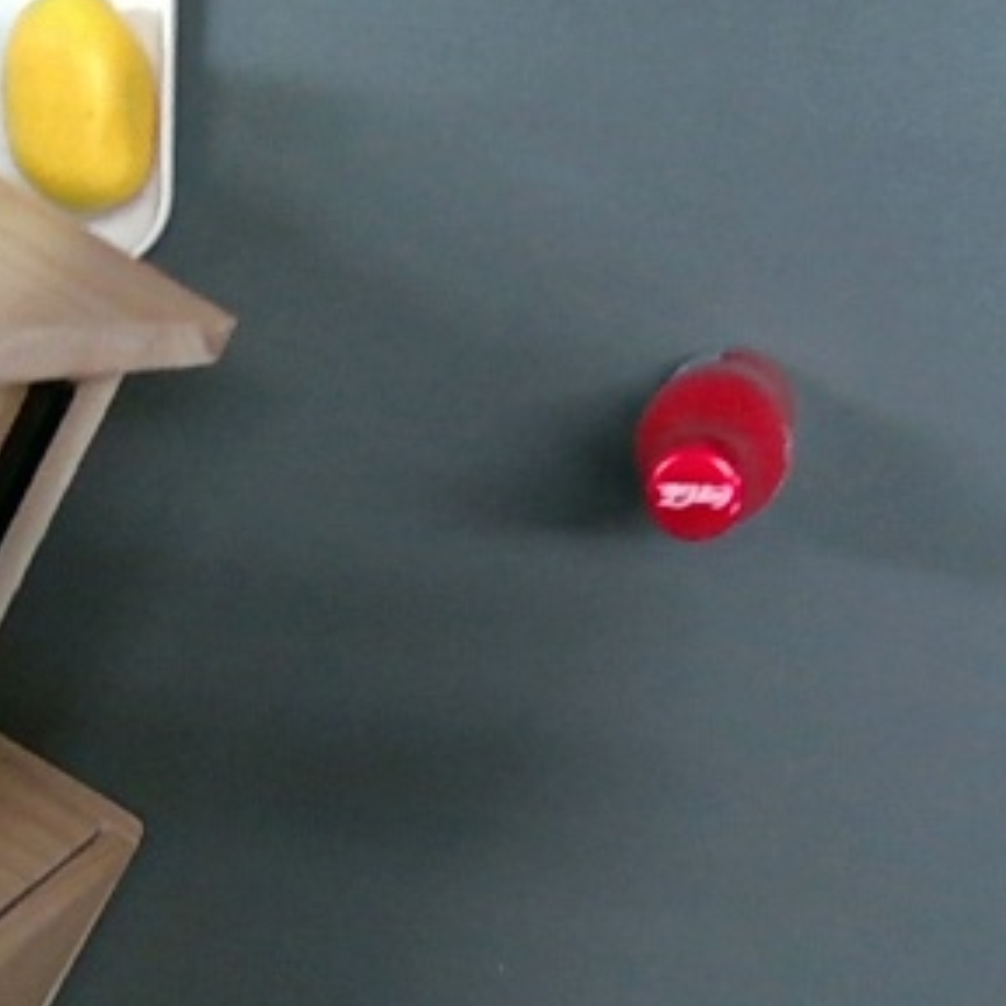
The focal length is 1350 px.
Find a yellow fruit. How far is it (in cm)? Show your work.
Pixel: (75, 64)
Opposite edges: (5, 96), (155, 96)
Size in pixels = 155 - 5 = 150 px
Real size ≈ 5.4 cm
Depth = focal length · real size / size in pixels = 1350 · 5.4 / 150 = 48.6 cm
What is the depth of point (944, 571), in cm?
57.1
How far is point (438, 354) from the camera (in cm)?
56.2
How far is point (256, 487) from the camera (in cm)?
58.4
